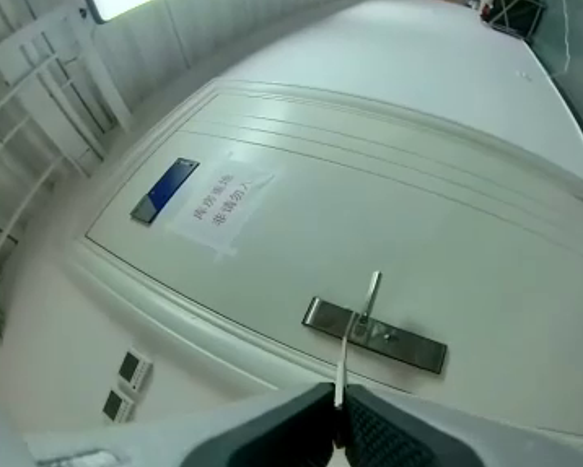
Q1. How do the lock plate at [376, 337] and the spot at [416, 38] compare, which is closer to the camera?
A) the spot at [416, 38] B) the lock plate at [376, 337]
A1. B

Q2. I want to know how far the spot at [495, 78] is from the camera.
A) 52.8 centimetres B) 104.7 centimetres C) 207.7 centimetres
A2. B

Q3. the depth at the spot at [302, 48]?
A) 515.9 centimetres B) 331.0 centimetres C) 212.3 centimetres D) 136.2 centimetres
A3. D

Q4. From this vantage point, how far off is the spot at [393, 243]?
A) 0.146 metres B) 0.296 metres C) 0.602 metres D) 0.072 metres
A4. C

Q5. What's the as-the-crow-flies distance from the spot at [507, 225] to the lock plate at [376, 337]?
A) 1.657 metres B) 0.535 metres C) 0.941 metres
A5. B

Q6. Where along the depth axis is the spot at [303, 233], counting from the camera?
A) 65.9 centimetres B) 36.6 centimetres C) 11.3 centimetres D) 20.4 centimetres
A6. A

